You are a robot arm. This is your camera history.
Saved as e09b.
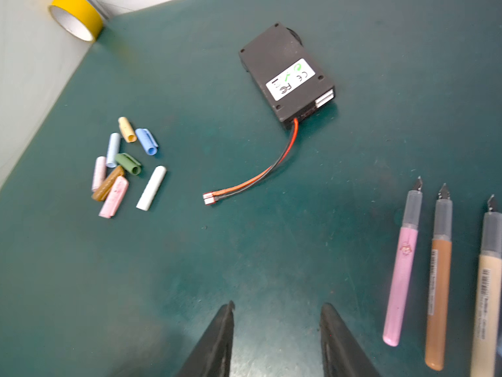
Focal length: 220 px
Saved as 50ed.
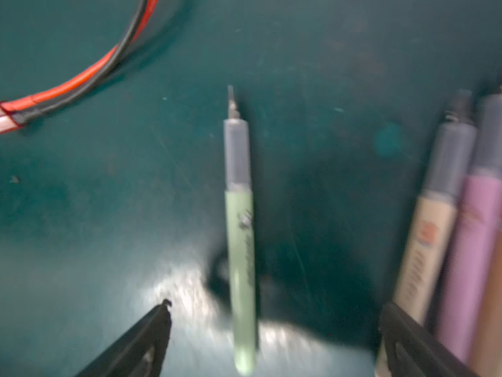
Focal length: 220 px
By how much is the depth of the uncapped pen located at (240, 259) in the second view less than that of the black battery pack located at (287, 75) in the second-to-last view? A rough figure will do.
15 cm

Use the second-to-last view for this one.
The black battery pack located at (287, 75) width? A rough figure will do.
7 cm

